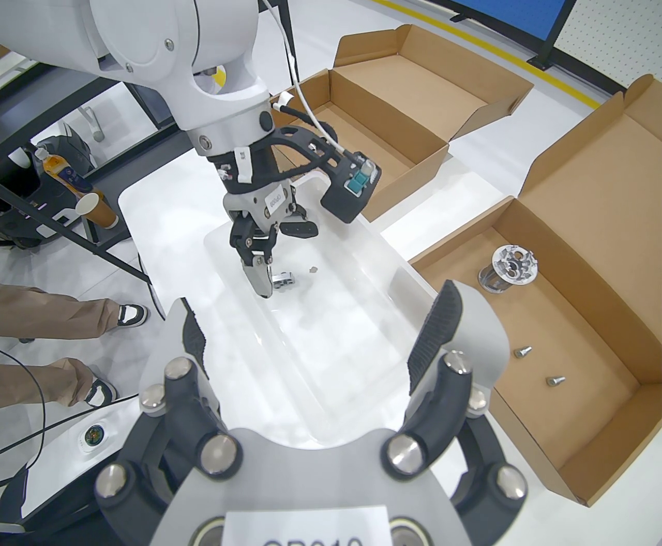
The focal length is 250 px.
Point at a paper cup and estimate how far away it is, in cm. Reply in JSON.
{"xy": [95, 209], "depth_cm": 71.2}
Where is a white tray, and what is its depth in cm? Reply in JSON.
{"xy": [399, 269], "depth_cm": 30.5}
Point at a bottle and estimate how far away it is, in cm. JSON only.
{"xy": [59, 171], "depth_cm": 68.1}
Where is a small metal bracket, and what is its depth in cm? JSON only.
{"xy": [284, 281], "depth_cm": 38.4}
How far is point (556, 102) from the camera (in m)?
1.20
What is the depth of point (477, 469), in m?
0.07
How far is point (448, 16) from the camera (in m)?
1.44
